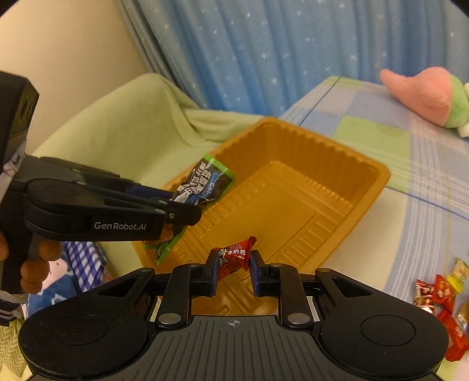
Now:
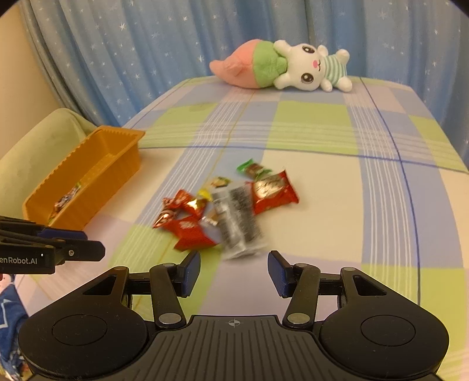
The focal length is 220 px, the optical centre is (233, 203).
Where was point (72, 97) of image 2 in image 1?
[166, 63]
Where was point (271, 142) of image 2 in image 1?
out of view
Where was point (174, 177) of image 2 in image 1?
[411, 243]
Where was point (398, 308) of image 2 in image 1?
on the gripper
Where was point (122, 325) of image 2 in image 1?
on the gripper
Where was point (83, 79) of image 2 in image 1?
[184, 46]
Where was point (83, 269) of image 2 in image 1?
hidden
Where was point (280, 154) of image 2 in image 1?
out of view
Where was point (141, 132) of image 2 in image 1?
[384, 167]
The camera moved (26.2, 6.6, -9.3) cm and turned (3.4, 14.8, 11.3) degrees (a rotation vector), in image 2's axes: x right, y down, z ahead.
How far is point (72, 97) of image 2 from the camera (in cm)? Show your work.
Match in image 1: (166, 63)
Lens distortion: too large to triangulate
Estimated depth ≈ 98.8 cm
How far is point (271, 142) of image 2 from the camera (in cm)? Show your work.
Match in image 1: out of view, so can't triangulate
Estimated depth ≈ 34.5 cm
